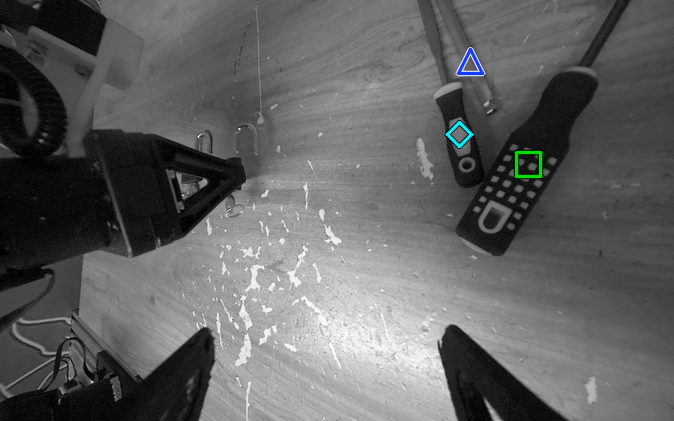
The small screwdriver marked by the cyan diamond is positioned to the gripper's right.
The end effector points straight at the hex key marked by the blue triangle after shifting 3.5 inches right and 3.7 inches up.
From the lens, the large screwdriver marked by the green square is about 4.5 inches away.
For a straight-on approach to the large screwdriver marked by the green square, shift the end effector 3.8 inches right and 2.1 inches up.
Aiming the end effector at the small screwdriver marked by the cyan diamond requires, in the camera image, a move up.
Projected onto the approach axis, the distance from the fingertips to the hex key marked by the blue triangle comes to 4.1 inches.
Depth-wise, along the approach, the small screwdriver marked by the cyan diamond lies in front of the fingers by 3.1 inches.
